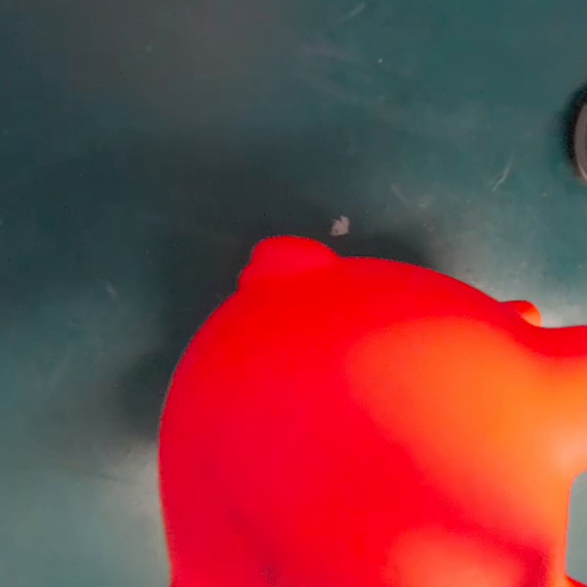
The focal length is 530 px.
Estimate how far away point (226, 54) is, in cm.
15.7
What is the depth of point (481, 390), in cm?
10.0
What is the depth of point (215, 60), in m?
0.16
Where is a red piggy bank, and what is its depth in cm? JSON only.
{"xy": [386, 423], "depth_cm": 9.7}
